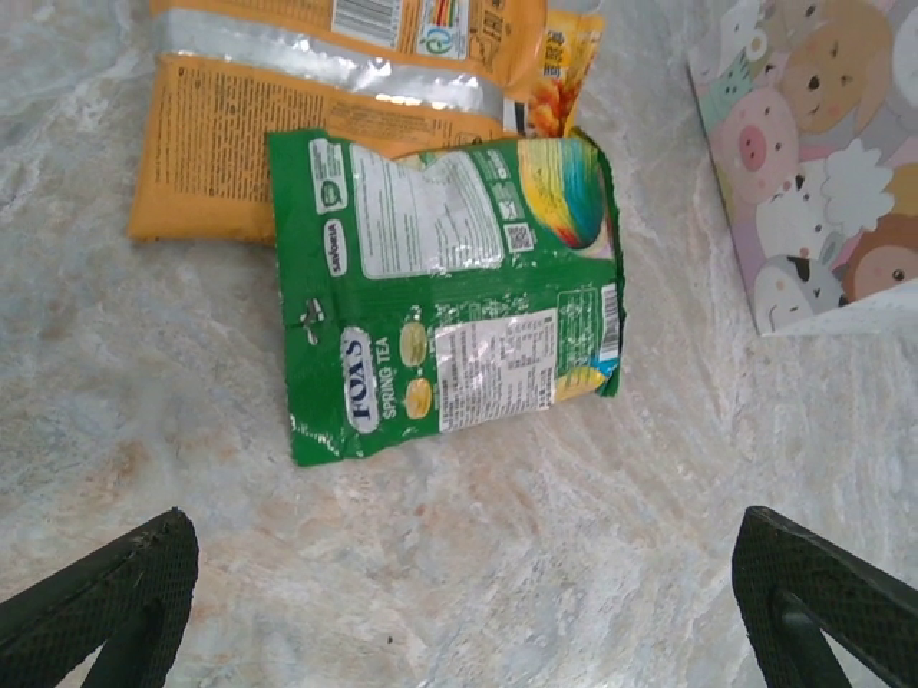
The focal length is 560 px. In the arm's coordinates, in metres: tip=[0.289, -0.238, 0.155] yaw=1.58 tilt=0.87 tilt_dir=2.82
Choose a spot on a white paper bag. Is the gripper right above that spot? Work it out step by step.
White paper bag: pixel (819, 159)
Spot straight below the gripper: (332, 540)
Offset right in the image ≈ 0.230 m
Offset up in the image ≈ 0.187 m
Image right, in the arm's axes = (cos(yaw), sin(yaw)) = (cos(1.58), sin(1.58)) = (-0.009, 1.000)
Image up, in the arm's axes = (-sin(yaw), cos(yaw)) = (-1.000, -0.009)
Move = offset right · image right + offset up · image up = 0.230 · (-0.009, 1.000) + 0.187 · (-1.000, -0.009) = (-0.189, 0.228) m
Target = tip + move = (0.289, -0.238) + (-0.189, 0.228) = (0.100, -0.010) m
Length of the move = √((-0.189)² + 0.228²) = 0.296 m
Lined up (within 0.02 m)? 0.296 ≥ 0.02, so no
